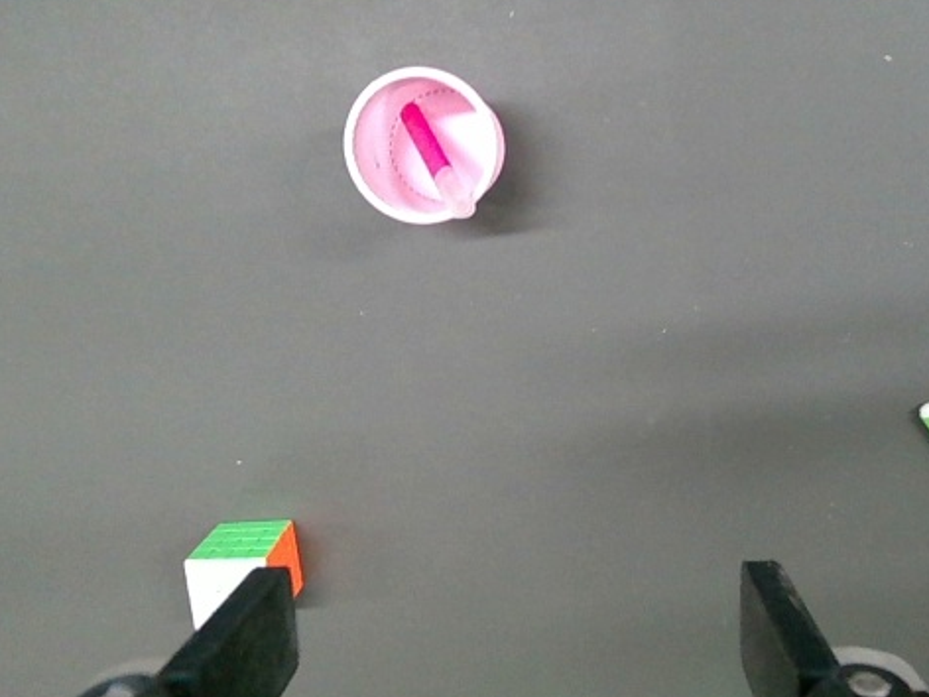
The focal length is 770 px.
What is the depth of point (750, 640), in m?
0.143
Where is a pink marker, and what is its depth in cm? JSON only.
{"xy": [451, 188], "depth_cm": 49.4}
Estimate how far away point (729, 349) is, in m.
0.573
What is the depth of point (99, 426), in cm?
58.9
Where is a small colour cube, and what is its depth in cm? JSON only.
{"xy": [237, 548], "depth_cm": 56.8}
